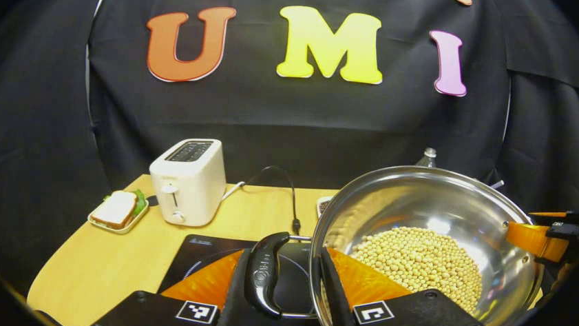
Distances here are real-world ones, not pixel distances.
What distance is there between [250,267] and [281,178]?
62.3 centimetres

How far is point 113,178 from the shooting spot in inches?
27.33

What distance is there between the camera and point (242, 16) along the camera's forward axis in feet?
1.821

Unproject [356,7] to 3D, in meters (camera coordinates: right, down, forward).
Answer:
(0.226, -0.590, 0.538)

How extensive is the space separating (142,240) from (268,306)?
1.401 ft

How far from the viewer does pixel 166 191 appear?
0.392m

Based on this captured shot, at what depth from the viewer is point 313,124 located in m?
0.697

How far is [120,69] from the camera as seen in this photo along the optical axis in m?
0.542

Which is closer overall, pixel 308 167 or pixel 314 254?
pixel 314 254

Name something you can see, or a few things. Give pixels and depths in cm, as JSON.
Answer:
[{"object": "steel pot", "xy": [432, 229], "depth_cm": 21.2}]

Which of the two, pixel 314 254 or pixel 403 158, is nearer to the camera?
pixel 314 254

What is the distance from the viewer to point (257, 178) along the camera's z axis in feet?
2.440

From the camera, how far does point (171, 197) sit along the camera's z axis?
0.411 meters

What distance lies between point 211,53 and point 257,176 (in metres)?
0.497

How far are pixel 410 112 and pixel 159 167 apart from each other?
760 mm

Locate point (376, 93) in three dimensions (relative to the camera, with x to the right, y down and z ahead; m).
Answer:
(0.287, -0.260, 0.654)

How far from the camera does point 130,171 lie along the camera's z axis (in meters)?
0.707
